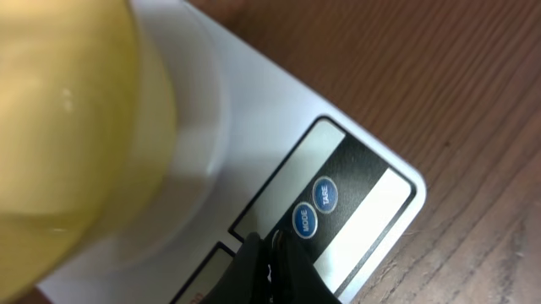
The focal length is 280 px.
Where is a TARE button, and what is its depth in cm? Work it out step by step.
Location: (305, 216)
Opposite edges: (305, 202), (305, 238)
Apparent size = 238 - 202 = 36 px
Real size ~ 1.6 cm
Depth = focal length * real size / apparent size = 280 * 1.6 / 36 = 12.4 cm
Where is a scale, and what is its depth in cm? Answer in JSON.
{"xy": [281, 167], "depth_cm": 12.2}
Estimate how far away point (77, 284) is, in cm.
12.4
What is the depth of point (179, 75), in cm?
11.4
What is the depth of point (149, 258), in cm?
12.1
